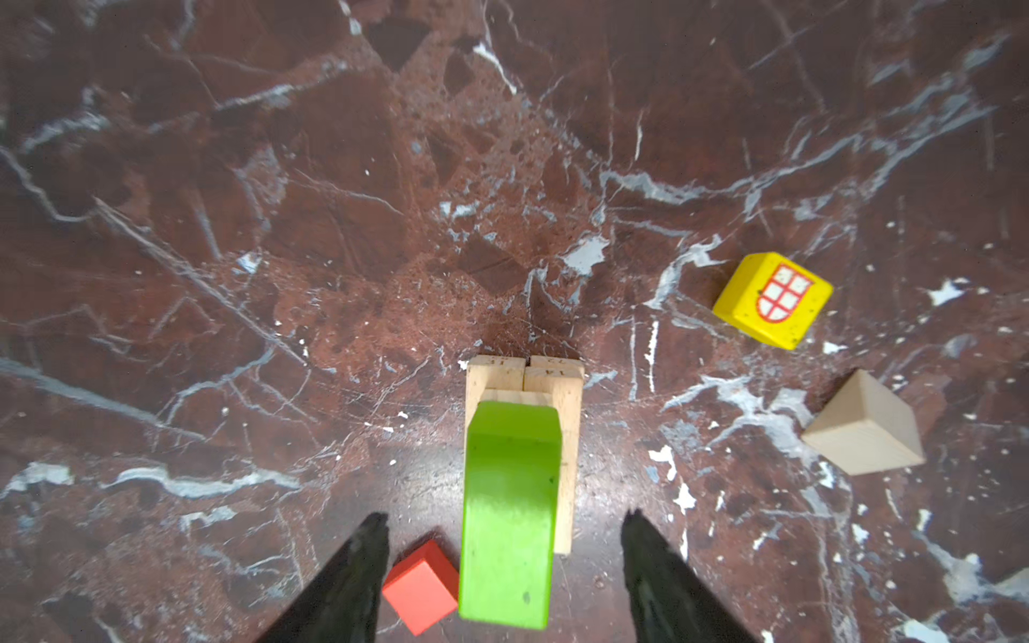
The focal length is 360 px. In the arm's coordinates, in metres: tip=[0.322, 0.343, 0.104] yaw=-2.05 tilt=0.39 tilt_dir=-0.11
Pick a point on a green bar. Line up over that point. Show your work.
Green bar: at (512, 461)
Spot straight below the gripper: (505, 492)
Gap right in the picture: about 0.002 m
Gap up in the picture: about 0.010 m
Picture right, in the arm's axes = (cos(yaw), sin(yaw)) = (cos(-2.05), sin(-2.05)) = (-0.461, -0.887)
Picture up, in the arm's axes = (-sin(yaw), cos(yaw)) = (0.887, -0.461)
Move = gap right * picture right + gap up * picture up = 0.002 * (-0.461, -0.887) + 0.010 * (0.887, -0.461) = (0.008, -0.006) m
Target = tip + move = (0.322, 0.343) + (0.008, -0.006) = (0.330, 0.337) m
Length of the move = sqrt(0.008^2 + (-0.006)^2) = 0.010 m
Already lined up (within 0.02 m)? 0.010 < 0.02, so yes
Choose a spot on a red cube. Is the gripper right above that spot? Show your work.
Red cube: at (419, 588)
Spot straight below the gripper: (505, 492)
Gap right in the picture: about -0.052 m
Gap up in the picture: about -0.084 m
Picture right, in the arm's axes = (cos(yaw), sin(yaw)) = (cos(-2.05), sin(-2.05)) = (-0.461, -0.887)
Picture up, in the arm's axes = (-sin(yaw), cos(yaw)) = (0.887, -0.461)
Move = gap right * picture right + gap up * picture up = -0.052 * (-0.461, -0.887) + (-0.084) * (0.887, -0.461) = (-0.051, 0.085) m
Target = tip + move = (0.322, 0.343) + (-0.051, 0.085) = (0.271, 0.428) m
Length of the move = sqrt((-0.051)^2 + 0.085^2) = 0.099 m
Lined up (within 0.02 m)? 0.099 >= 0.02, so no
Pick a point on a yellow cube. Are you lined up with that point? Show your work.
Yellow cube: at (773, 298)
Spot straight below the gripper: (505, 492)
Gap right in the picture: about 0.104 m
Gap up in the picture: about 0.055 m
Picture right, in the arm's axes = (cos(yaw), sin(yaw)) = (cos(-2.05), sin(-2.05)) = (-0.461, -0.887)
Picture up, in the arm's axes = (-sin(yaw), cos(yaw)) = (0.887, -0.461)
Move = gap right * picture right + gap up * picture up = 0.104 * (-0.461, -0.887) + 0.055 * (0.887, -0.461) = (0.001, -0.118) m
Target = tip + move = (0.322, 0.343) + (0.001, -0.118) = (0.323, 0.225) m
Length of the move = sqrt(0.001^2 + (-0.118)^2) = 0.118 m
Lined up (within 0.02 m)? 0.118 >= 0.02, so no
